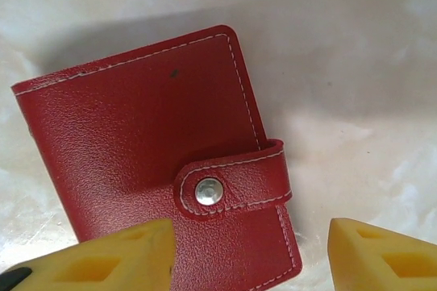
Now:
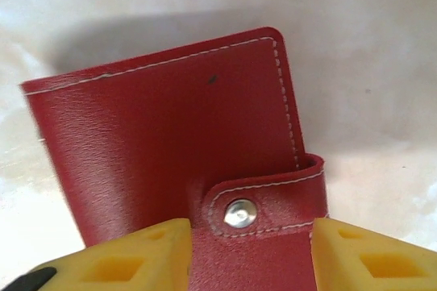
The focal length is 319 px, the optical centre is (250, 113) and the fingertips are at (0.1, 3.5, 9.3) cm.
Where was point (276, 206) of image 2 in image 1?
[240, 184]
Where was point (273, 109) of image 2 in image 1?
[232, 97]
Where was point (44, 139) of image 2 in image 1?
[33, 133]
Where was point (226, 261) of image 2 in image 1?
[200, 238]
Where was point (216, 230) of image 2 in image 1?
[188, 208]
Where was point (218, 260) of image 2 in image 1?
[192, 238]
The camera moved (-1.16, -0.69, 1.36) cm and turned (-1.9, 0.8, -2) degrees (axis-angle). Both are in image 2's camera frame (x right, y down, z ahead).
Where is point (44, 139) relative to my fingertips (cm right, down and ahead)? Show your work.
In image 1: (33, 133)
Lens distortion: small
With the camera's turn undone = (33, 133) rotated by (1.9, -0.8, 2) degrees = (26, 115)
Shift in y = 115 − 139 = -24 px
Pixels from centre = 115 − 113 = 2 px
Depth = (focal length × move down − pixels from centre × move ahead) / shift = (319 × (-0.69) − 2 × 1.36) / (-24) = (-220.11 − 2.72) / (-24) = -222.83 / (-24) = 9.3 cm
Right of the camera = (x − centre x) × depth / focal length = (44 − 250) × 9.3 / 319 = -6.0 cm
Down from the camera = (y − centre y) × depth / focal length = (139 − 113) × 9.3 / 319 = 0.8 cm
Offset = (right, down, depth) − fingertips = (-6.0, 0.8, 9.3) − (0.1, 3.5, 9.3) = (-6.1, -2.7, 0.0) cm
Between the fingers? no
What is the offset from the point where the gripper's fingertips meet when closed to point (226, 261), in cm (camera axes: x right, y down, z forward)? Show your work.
In image 1: (200, 238)
Lens distortion: small
With the camera's turn undone = (200, 238) rotated by (1.9, -0.8, 2) degrees = (192, 224)
Shift in y = 224 − 261 = -37 px
Pixels from centre = 224 − 113 = 111 px
Depth = (focal length × move down − pixels from centre × move ahead) / shift = (319 × (-0.69) − 111 × 1.36) / (-37) = (-220.11 − 150.96) / (-37) = -371.07 / (-37) = 10.0 cm
Right of the camera = (x − centre x) × depth / focal length = (226 − 250) × 10.0 / 319 = -0.8 cm
Down from the camera = (y − centre y) × depth / focal length = (261 − 113) × 10.0 / 319 = 4.6 cm
Offset = (right, down, depth) − fingertips = (-0.8, 4.6, 10.0) − (0.1, 3.5, 9.3) = (-0.9, 1.1, 0.7) cm
Between the fingers? maybe
